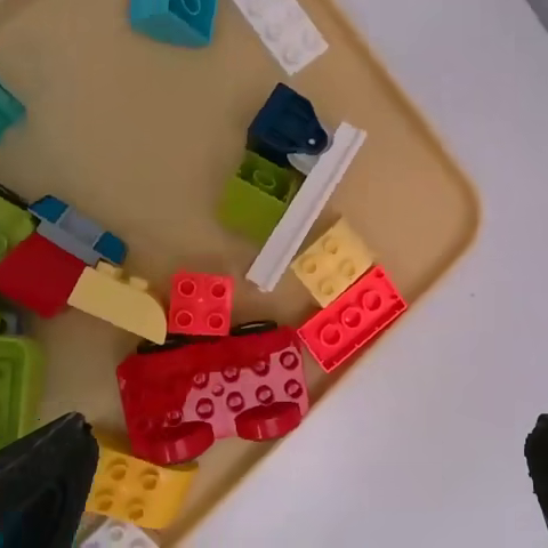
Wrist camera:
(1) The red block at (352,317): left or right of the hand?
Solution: right
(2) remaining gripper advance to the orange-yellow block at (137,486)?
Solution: roughly 9 centimetres
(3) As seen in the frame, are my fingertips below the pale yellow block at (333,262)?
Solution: yes
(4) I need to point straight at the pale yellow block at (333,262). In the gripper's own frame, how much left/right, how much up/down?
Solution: right: 2 centimetres; down: 3 centimetres
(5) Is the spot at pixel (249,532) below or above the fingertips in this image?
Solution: below
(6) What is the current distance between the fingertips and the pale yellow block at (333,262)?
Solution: roughly 16 centimetres
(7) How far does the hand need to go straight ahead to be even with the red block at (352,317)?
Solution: roughly 16 centimetres
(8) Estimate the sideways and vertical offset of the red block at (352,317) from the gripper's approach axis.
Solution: right: 3 centimetres; down: 6 centimetres
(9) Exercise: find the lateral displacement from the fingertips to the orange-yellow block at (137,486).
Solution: left: 9 centimetres
